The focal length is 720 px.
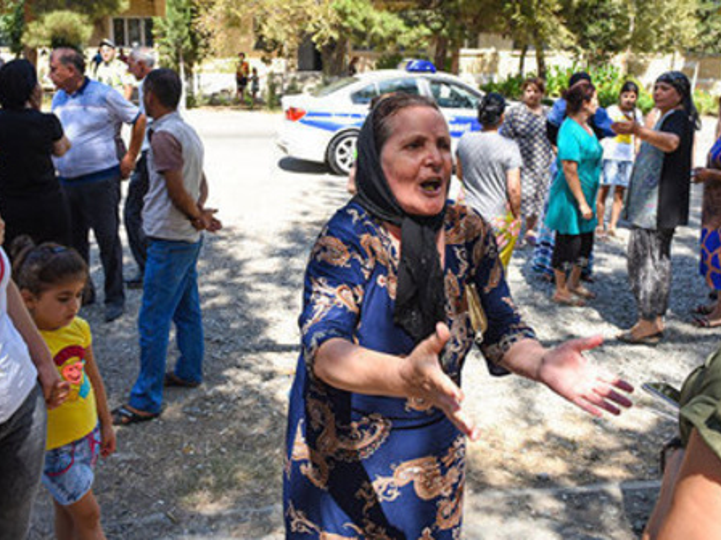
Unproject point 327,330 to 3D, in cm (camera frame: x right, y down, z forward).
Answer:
(-8, 15, 184)

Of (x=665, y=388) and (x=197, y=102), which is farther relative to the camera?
(x=197, y=102)

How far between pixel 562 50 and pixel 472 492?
2829cm

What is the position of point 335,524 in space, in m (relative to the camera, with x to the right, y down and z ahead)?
(-0.07, 0.73, 2.05)

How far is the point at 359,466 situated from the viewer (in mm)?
2014

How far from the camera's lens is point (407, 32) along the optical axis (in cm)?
2386

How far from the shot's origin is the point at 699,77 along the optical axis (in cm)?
3270

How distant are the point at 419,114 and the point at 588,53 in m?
29.0

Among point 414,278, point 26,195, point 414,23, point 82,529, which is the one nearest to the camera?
point 414,278

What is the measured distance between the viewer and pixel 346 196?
35.1 ft

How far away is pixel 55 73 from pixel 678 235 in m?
7.26

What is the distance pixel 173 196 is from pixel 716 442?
3.49 m

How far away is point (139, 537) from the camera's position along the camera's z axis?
3.21m

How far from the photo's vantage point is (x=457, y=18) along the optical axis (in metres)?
24.3

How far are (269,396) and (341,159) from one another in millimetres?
8140

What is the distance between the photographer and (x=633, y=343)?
574 cm

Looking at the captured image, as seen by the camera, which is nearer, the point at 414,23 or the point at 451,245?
the point at 451,245

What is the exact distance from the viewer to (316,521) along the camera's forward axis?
2081mm

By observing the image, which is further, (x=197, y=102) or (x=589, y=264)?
(x=197, y=102)

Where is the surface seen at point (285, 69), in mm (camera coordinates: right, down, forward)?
(-2848, -7619, 27366)

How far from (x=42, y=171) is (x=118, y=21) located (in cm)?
3108

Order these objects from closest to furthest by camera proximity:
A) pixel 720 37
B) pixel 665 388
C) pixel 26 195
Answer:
pixel 665 388
pixel 26 195
pixel 720 37

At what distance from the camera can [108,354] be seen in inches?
203
